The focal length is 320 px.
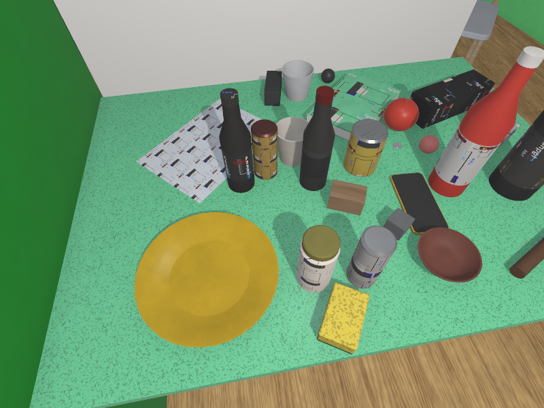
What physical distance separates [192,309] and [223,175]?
306 millimetres

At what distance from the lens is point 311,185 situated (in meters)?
0.686

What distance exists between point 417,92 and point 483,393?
3.400 feet

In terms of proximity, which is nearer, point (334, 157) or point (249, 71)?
point (334, 157)

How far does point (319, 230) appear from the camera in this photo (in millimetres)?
480

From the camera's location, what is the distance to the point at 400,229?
598 millimetres

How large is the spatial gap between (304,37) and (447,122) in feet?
1.529

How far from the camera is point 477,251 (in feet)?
1.887

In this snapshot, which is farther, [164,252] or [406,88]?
[406,88]

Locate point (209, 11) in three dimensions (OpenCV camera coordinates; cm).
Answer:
(-16.5, -50.5, 83.6)

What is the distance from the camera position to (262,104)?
879 millimetres

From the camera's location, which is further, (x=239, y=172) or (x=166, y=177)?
(x=166, y=177)

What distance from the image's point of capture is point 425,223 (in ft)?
2.089

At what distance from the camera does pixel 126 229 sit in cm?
64.7

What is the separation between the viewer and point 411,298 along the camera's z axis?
0.557 metres

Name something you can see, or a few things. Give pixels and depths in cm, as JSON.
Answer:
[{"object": "bowl", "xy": [449, 255], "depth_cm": 60.0}, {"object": "block", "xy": [347, 197], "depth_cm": 63.1}, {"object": "can", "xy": [370, 256], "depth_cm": 47.0}, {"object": "bottle", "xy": [483, 128], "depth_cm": 54.2}]

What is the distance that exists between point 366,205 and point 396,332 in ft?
0.841

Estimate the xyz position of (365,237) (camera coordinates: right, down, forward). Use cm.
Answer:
(14.0, 5.0, 47.6)
